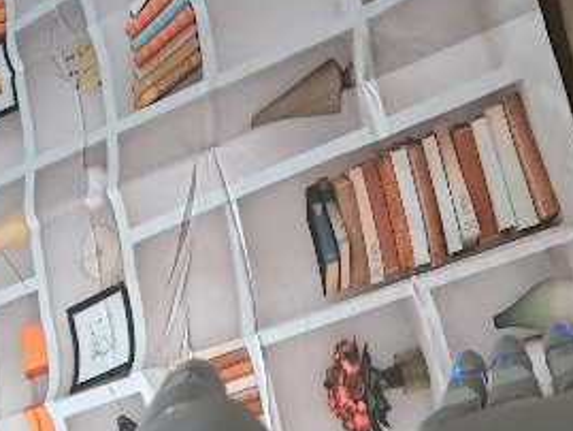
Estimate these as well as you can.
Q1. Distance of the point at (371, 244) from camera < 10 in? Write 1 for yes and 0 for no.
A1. 0

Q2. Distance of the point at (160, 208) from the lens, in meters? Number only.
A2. 0.642

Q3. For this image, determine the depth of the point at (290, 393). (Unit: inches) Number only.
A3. 20.1

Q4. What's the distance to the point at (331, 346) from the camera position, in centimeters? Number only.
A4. 50.0

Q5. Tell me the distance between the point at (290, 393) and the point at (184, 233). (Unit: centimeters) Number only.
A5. 22.8

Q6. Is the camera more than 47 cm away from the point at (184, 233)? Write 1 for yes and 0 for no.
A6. 1

